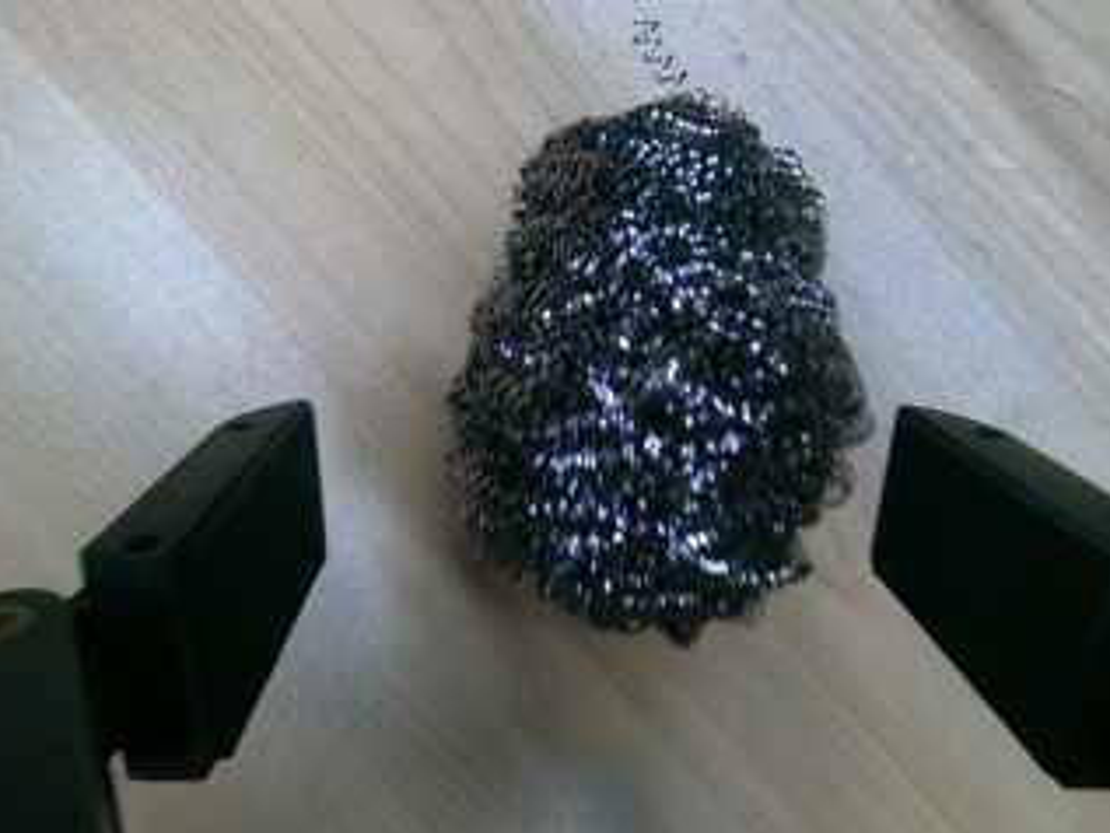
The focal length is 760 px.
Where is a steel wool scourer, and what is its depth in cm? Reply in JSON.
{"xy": [660, 369], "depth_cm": 7.9}
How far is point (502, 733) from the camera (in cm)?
13.3
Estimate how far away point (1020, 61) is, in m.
0.122
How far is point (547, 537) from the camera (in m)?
0.084
